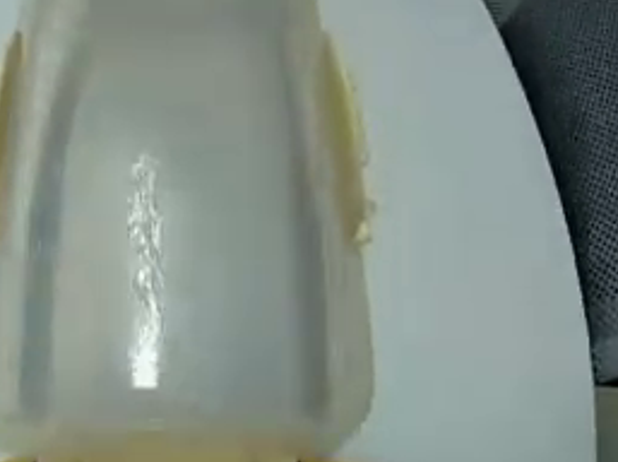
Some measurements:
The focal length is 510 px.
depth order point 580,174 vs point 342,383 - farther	Point 580,174.
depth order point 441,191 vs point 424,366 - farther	Point 441,191.
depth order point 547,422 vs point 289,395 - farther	Point 547,422.
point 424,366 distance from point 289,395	5.8 cm.
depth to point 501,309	20.8 cm.
